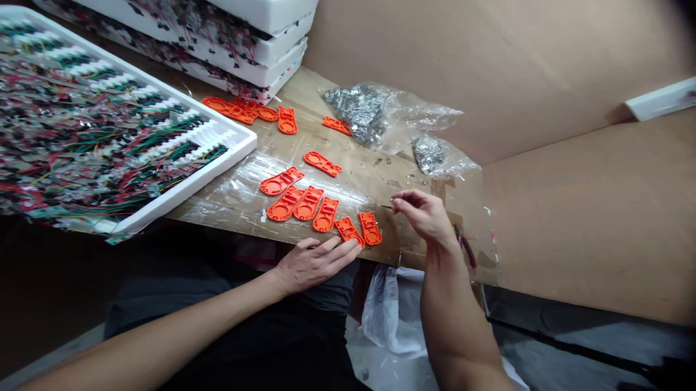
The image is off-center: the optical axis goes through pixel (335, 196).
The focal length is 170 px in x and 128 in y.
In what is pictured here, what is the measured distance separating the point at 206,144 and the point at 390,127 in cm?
44.5

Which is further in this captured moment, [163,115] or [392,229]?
[392,229]

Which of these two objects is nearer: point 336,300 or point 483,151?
point 336,300

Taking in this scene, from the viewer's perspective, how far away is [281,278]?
0.294 meters

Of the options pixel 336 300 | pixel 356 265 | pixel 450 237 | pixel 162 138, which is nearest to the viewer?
pixel 162 138

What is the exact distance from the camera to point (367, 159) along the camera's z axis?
0.449 metres

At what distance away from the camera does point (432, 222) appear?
0.298 metres

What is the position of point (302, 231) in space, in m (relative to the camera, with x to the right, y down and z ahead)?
(-0.060, 0.085, 0.312)

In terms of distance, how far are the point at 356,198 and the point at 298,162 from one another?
0.165 m

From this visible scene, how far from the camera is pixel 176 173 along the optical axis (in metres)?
0.230

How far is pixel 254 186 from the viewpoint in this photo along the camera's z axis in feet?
0.991

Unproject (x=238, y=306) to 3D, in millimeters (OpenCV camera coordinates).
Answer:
(-140, 210, 247)

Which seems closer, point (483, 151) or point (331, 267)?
point (331, 267)

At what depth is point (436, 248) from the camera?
0.316m

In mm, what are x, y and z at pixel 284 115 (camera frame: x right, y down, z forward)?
(-112, -234, 374)

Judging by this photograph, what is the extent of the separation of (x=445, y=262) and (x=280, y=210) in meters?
0.314

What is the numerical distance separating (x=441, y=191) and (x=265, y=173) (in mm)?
511

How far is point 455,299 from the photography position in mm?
289

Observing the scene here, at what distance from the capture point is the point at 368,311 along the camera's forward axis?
1.805 ft

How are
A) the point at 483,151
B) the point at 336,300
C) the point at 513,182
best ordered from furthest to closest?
the point at 483,151
the point at 513,182
the point at 336,300

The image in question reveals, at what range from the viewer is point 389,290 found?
52.9 cm

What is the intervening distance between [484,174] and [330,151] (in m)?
0.709

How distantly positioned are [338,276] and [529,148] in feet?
2.850
